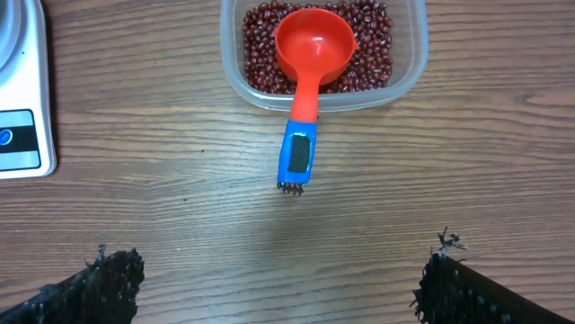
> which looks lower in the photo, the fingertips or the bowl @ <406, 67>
the fingertips
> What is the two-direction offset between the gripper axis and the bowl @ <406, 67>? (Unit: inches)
3.8 to the right, 1.7 up
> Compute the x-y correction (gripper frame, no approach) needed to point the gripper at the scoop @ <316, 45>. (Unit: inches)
1.1 to the right, 2.2 up
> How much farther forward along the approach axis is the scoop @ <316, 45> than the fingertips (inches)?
8.2
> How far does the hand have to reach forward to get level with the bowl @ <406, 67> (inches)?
6.9
